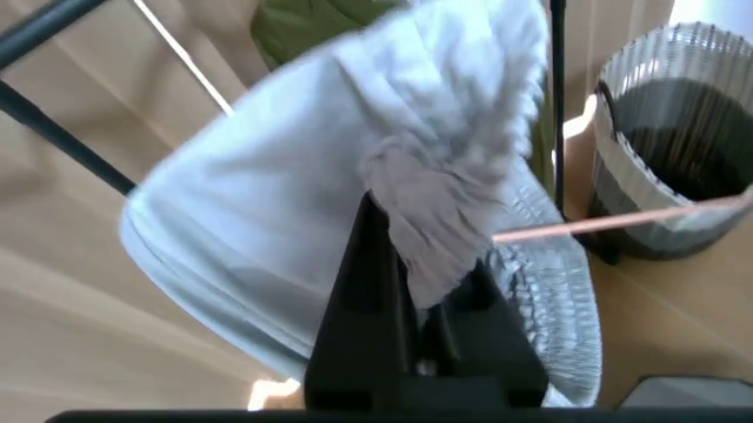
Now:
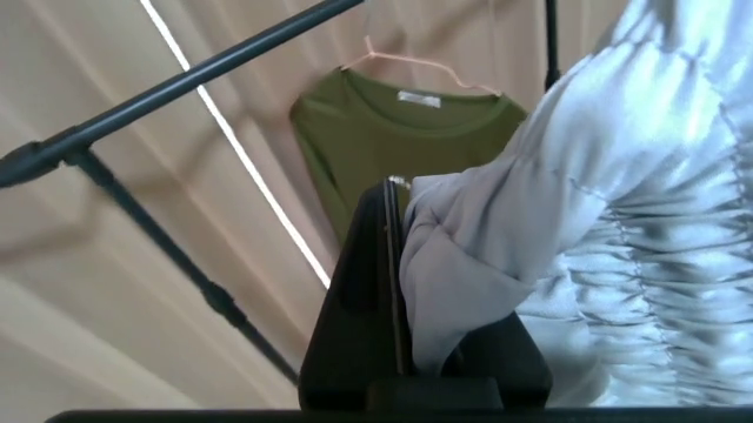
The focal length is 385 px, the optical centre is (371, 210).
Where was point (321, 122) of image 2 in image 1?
[286, 33]
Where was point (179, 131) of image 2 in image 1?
[123, 54]
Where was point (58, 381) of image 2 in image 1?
[55, 325]
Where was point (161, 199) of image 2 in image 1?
[120, 134]
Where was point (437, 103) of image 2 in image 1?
out of view
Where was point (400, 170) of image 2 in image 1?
hidden
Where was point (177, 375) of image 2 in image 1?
[175, 311]
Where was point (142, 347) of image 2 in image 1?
[134, 288]
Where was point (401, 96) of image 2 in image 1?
out of view
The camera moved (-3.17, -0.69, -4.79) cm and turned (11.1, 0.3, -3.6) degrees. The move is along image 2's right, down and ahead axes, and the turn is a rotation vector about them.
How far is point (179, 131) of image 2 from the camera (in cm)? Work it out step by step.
In image 1: (123, 54)
Lens distortion: small
Without the rotation = (123, 54) rotated by (-11.1, -0.3, 3.6) degrees = (142, 121)
Parallax in x = 142 - 179 = -37 px
Pixels from centre = 142 - 371 = -229 px
Depth = (focal length · move right - pixels from centre · move ahead) / parallax = (385 · (-3.17) - (-229) · (-4.79)) / (-37) = (-1220.45 - 1096.91) / (-37) = -2317.36 / (-37) = 62.6 cm
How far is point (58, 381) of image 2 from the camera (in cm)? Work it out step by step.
In image 1: (55, 325)
Lens distortion: small
Without the rotation = (55, 325) rotated by (-11.1, -0.3, 3.6) degrees = (17, 390)
Parallax in x = 17 - 58 = -41 px
Pixels from centre = 17 - 371 = -354 px
Depth = (focal length · move right - pixels from centre · move ahead) / parallax = (385 · (-3.17) - (-354) · (-4.79)) / (-41) = (-1220.45 - 1695.66) / (-41) = -2916.11 / (-41) = 71.1 cm
